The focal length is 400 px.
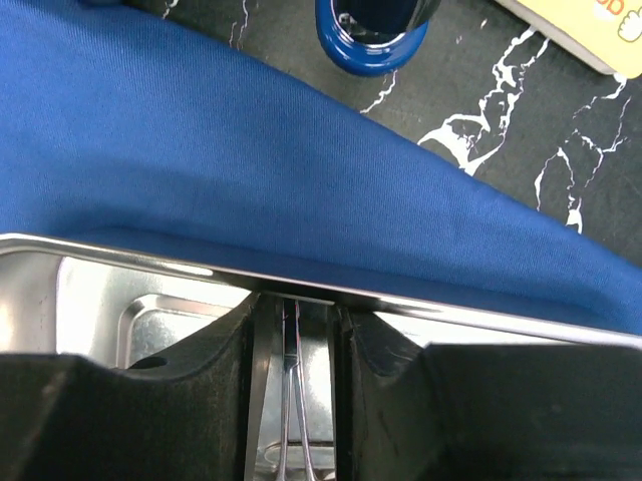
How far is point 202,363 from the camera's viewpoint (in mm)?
71

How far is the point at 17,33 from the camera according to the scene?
0.406ft

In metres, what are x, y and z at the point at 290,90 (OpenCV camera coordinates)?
(-0.010, -0.051, 0.130)

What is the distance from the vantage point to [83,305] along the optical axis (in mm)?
149

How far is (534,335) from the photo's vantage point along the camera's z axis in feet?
0.376

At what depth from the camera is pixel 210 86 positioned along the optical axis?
129 millimetres

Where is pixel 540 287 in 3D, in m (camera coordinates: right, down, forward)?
(0.083, 0.016, 0.149)

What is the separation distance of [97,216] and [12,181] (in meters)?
0.031

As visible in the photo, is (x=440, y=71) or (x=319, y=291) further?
(x=440, y=71)

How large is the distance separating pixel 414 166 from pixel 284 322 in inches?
3.01

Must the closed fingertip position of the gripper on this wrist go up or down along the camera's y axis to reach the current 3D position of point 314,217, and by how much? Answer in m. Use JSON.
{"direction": "up", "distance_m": 0.026}

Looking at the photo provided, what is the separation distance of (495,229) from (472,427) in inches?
4.96

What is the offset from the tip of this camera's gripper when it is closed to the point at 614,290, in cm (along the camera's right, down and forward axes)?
(12.0, 0.1, 0.0)

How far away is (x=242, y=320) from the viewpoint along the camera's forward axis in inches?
3.92

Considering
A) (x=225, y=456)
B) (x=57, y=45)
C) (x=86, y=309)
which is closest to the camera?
(x=225, y=456)

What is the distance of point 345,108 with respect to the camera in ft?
0.434

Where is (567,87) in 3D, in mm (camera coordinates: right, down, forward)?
(88, -56, 139)

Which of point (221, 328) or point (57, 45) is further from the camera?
point (57, 45)

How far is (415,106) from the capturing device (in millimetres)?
140

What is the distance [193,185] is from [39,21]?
6.7 cm

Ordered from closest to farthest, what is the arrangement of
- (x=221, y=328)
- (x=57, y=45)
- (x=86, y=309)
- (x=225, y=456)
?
(x=225, y=456)
(x=221, y=328)
(x=57, y=45)
(x=86, y=309)

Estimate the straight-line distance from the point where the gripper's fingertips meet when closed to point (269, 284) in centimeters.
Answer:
3.7

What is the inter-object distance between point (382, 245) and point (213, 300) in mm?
68

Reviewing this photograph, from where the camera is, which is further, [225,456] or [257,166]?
[257,166]

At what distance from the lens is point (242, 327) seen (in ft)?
0.311

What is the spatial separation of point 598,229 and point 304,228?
0.114 meters

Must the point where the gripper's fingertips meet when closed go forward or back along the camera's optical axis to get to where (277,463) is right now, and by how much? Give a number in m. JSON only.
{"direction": "forward", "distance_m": 0.021}
